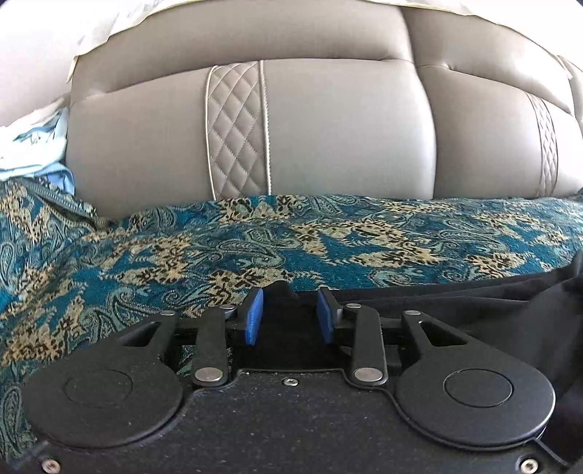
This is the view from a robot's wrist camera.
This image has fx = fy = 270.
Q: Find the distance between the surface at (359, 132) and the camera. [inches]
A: 14.9 inches
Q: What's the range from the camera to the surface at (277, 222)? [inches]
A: 13.0 inches
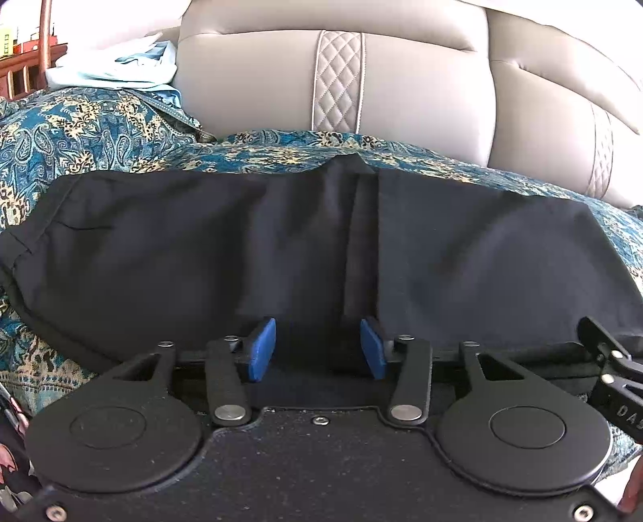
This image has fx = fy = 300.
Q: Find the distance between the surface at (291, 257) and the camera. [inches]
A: 8.1 inches
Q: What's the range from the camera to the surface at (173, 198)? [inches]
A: 9.6 inches
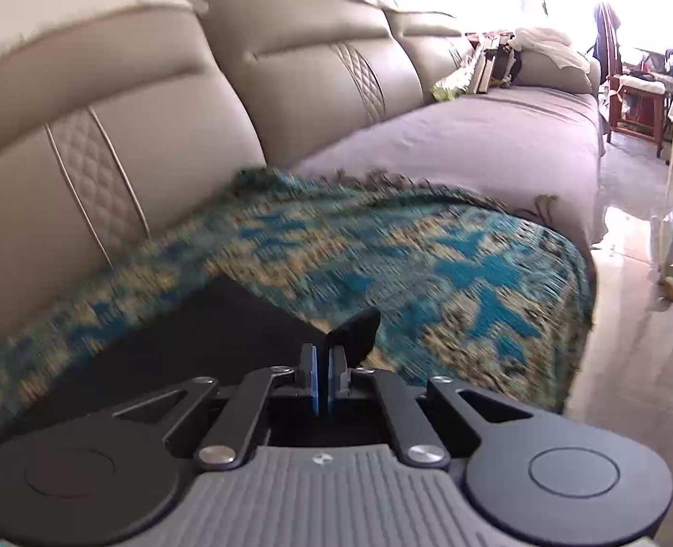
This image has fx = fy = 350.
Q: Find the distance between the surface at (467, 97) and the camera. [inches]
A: 36.8 inches
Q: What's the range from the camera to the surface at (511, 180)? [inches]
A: 17.7 inches
